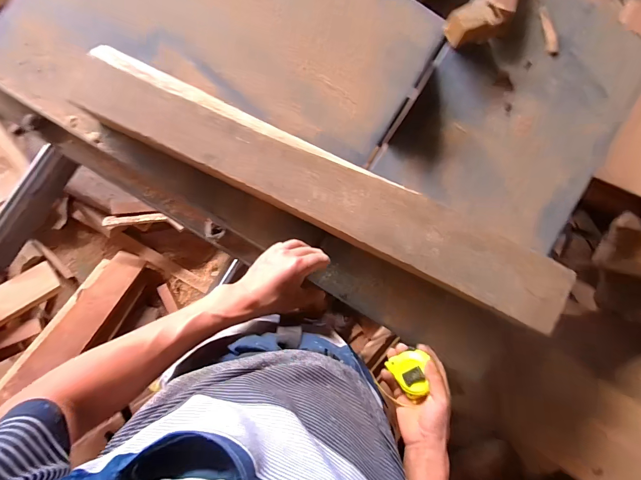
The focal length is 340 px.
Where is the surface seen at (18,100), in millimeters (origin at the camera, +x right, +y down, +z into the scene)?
(-516, -238, 580)

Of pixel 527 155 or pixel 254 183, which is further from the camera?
pixel 527 155

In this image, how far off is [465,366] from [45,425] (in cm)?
66.2

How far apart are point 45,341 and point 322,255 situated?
3.034 ft

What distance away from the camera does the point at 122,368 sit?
1.154 feet

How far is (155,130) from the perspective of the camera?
0.556 m

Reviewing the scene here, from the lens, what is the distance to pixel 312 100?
0.674 metres

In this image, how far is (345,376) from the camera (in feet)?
1.214

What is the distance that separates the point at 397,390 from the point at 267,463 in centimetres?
37.4

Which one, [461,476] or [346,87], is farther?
[461,476]

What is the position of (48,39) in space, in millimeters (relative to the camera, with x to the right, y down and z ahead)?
(-497, -367, 622)

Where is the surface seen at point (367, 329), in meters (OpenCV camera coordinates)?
(0.186, 0.349, 1.332)

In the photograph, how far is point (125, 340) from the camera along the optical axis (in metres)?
0.372

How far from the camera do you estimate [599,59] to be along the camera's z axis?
81.9 cm

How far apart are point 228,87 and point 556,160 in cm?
65.6

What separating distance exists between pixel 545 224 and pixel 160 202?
74.7cm

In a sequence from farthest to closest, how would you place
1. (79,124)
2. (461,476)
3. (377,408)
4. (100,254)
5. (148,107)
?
(100,254), (461,476), (79,124), (148,107), (377,408)

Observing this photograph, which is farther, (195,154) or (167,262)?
(167,262)

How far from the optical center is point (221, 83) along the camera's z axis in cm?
64.8

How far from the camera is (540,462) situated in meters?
1.009

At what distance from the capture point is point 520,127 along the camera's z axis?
688 mm

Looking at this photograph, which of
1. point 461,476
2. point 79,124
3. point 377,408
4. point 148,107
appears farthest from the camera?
point 461,476

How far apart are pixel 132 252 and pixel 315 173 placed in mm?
981
